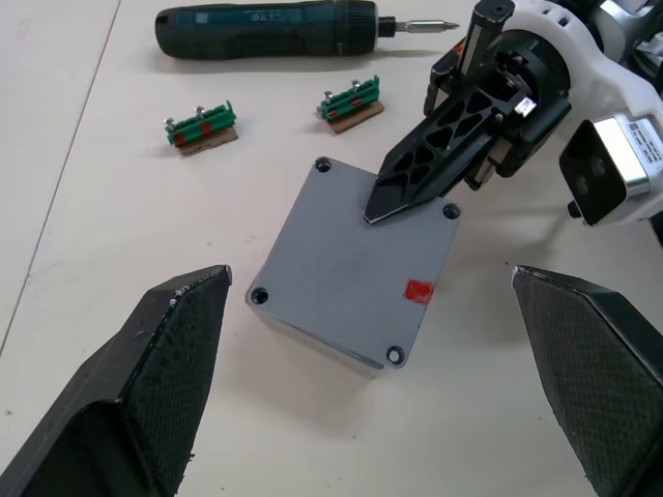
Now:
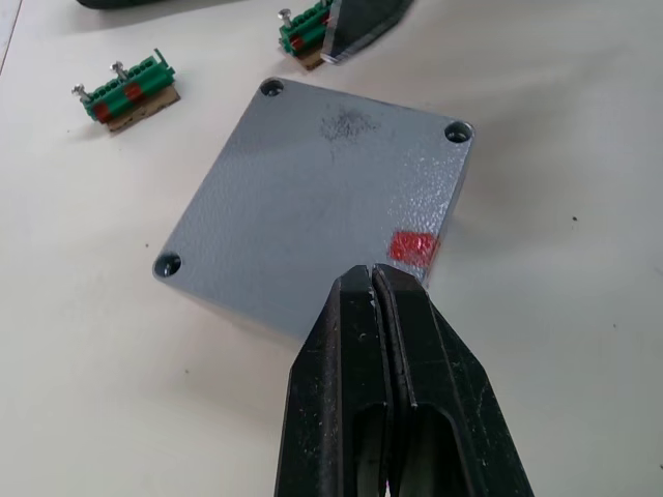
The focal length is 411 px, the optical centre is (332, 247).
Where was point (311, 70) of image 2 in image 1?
[338, 134]
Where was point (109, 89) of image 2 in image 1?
[188, 124]
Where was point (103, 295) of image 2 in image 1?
[169, 275]
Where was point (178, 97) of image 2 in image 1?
[237, 137]
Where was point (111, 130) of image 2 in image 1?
[183, 154]
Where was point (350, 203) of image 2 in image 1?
[373, 232]
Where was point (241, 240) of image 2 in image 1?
[305, 245]
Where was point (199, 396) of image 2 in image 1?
[241, 352]
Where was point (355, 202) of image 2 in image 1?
[376, 231]
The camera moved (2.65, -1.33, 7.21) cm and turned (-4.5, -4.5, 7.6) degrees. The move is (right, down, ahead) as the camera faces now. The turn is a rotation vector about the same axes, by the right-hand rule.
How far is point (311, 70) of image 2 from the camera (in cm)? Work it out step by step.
Same point in image 1: (338, 134)
Lens distortion: small
Corrected for the turn = (338, 134) rotated by (4.5, 4.5, -7.6) degrees = (353, 96)
Shift in x = 353 - 311 = 42 px
Pixels from centre = 353 - 332 = 21 px
Depth = (focal length * move right - pixels from centre * move ahead) / shift = (411 * 2.65 - 21 * 7.21) / 42 = (1089.15 - 151.41) / 42 = 937.74 / 42 = 22.3 cm
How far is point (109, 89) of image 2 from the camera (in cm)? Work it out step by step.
Same point in image 1: (188, 124)
Lens distortion: small
Corrected for the turn = (188, 124) rotated by (4.5, 4.5, -7.6) degrees = (203, 110)
Shift in x = 203 - 109 = 94 px
Pixels from centre = 203 - 332 = -129 px
Depth = (focal length * move right - pixels from centre * move ahead) / shift = (411 * 2.65 - (-129) * 7.21) / 94 = (1089.15 - (-930.09)) / 94 = 2019.24 / 94 = 21.5 cm
